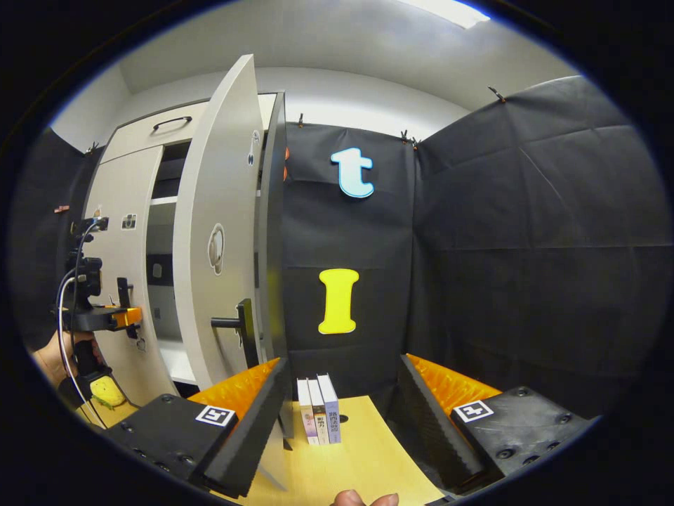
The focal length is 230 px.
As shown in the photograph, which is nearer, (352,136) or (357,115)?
(352,136)

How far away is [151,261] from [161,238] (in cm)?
3.1

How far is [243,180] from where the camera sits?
0.317 ft

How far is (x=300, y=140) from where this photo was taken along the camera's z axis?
10.91 inches

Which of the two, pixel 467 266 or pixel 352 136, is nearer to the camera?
pixel 467 266

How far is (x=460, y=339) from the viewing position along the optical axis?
215 millimetres

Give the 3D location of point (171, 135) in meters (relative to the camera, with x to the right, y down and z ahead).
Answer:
(-0.118, -0.096, 0.107)

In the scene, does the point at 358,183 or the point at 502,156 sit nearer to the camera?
the point at 502,156

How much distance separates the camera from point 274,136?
121 mm

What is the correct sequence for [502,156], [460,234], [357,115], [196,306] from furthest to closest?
[357,115] → [460,234] → [502,156] → [196,306]

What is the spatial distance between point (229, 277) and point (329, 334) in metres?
0.242

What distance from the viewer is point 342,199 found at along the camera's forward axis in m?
0.290

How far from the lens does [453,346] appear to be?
0.727 feet

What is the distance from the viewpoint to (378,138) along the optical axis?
0.316 m

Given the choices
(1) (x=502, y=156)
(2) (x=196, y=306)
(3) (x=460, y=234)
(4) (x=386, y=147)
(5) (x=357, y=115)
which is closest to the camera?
(2) (x=196, y=306)

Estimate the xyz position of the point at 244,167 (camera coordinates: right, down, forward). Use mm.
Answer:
(-45, -47, 95)

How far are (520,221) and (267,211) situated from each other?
0.208m

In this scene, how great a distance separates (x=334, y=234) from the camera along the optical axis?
0.945 feet

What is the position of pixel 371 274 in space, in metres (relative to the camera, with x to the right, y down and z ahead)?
(0.046, 0.033, 0.302)

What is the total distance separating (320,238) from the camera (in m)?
0.283

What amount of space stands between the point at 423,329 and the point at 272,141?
0.988 ft

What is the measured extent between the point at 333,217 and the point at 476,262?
18.4 centimetres

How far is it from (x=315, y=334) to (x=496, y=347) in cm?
22.4
